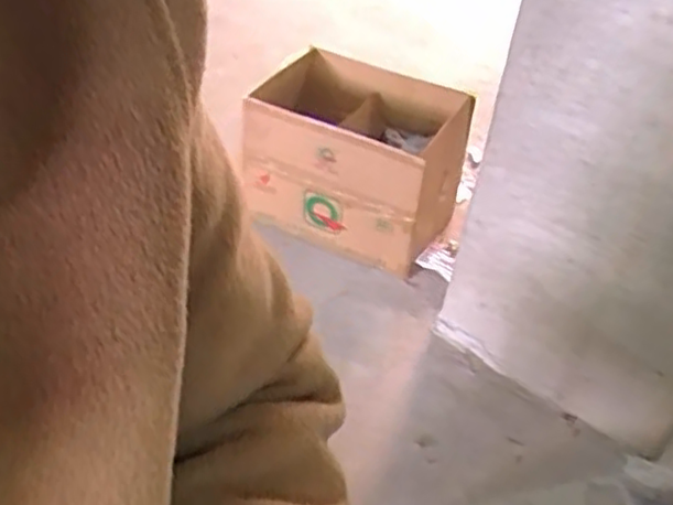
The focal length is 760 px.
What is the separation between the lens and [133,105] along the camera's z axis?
0.203m

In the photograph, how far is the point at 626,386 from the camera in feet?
3.915

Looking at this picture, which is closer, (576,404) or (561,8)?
(561,8)

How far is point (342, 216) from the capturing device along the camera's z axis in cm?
148.4

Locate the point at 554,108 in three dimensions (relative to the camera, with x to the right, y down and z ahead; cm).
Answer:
(29.2, -19.2, 102.4)

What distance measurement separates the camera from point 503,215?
1192mm

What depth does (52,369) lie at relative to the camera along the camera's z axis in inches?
7.93

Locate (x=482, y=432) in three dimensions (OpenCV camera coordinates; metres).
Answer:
(0.248, 0.305, 1.295)

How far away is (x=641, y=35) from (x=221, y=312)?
776mm

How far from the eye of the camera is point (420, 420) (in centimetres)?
132.5

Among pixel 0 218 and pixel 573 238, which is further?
pixel 573 238

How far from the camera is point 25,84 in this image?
190 mm

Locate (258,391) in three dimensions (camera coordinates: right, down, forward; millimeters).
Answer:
(-32, 56, 309)

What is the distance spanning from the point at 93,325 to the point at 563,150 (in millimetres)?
946

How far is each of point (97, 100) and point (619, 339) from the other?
3.573 feet

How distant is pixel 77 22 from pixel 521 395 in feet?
4.087

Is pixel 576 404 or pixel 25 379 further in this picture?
pixel 576 404

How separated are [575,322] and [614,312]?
71 millimetres

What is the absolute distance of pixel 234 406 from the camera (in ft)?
0.995

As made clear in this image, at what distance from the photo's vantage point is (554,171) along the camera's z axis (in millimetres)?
1086

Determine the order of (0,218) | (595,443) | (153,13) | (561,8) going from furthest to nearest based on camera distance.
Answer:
(595,443) → (561,8) → (153,13) → (0,218)

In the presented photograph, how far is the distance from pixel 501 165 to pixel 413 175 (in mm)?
235

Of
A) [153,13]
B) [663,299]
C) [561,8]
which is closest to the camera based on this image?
[153,13]
